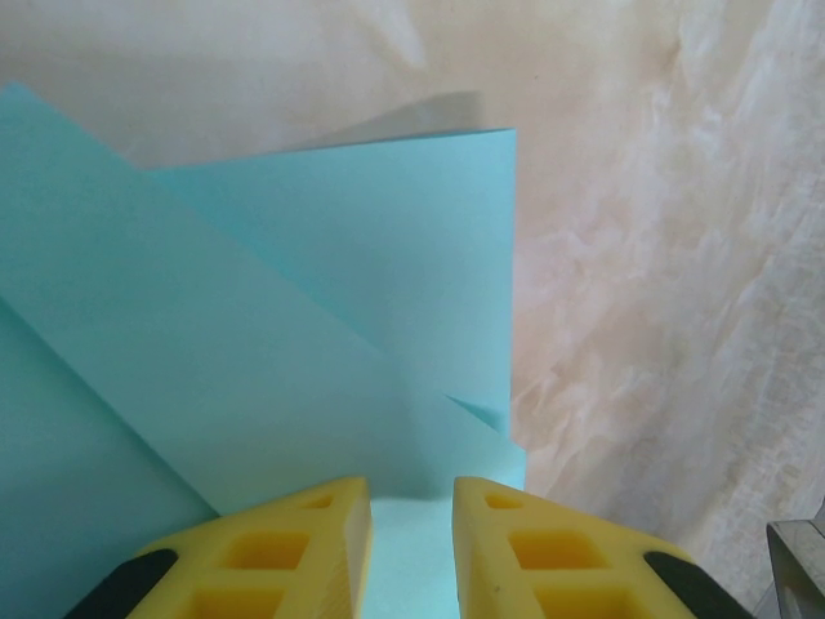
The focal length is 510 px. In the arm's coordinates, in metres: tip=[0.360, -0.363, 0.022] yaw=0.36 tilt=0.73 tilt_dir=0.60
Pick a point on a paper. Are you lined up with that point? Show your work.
Paper: at (241, 381)
Spot straight below the gripper: (395, 489)
Offset right in the image ≈ -0.026 m
Offset up in the image ≈ 0.029 m
Image right, in the arm's axes = (cos(yaw), sin(yaw)) = (cos(0.36), sin(0.36)) = (0.936, 0.352)
Image up, in the arm's axes = (-sin(yaw), cos(yaw)) = (-0.352, 0.936)
Move = offset right * image right + offset up * image up = -0.026 * (0.936, 0.352) + 0.029 * (-0.352, 0.936) = (-0.035, 0.018) m
New position = tip + move = (0.360, -0.363) + (-0.035, 0.018) = (0.325, -0.345) m
Distance to move = sqrt((-0.035)^2 + 0.018^2) = 0.039 m
Lined up (within 0.02 m)? 0.039 >= 0.02, so no
